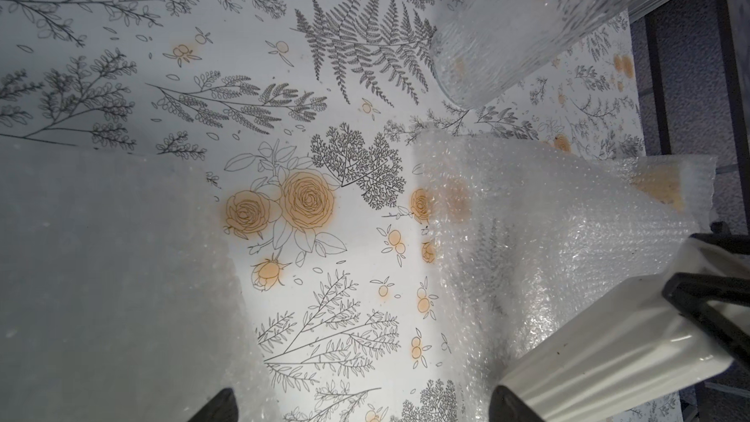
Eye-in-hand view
Left/right offset of the bubble wrap at (543, 228) with respect to the end effector? Right: 0.204 m.
Along the approach direction, how far is the bubble wrap at (543, 228) past the fingertips? 0.221 m.
